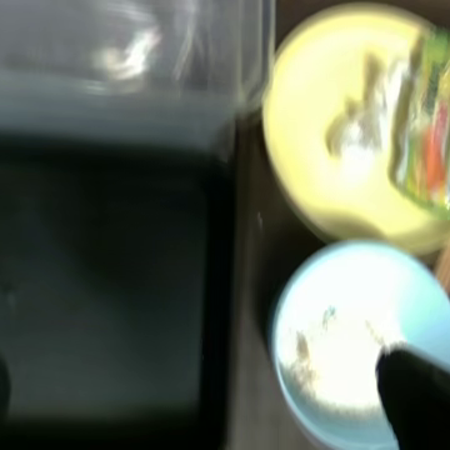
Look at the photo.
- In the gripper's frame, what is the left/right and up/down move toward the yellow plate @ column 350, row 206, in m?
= right by 0.118 / down by 0.046
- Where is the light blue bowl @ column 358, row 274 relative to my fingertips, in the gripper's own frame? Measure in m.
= right by 0.110 / down by 0.073 / forward by 0.155
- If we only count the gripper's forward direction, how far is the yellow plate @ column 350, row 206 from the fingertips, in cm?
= 20.3
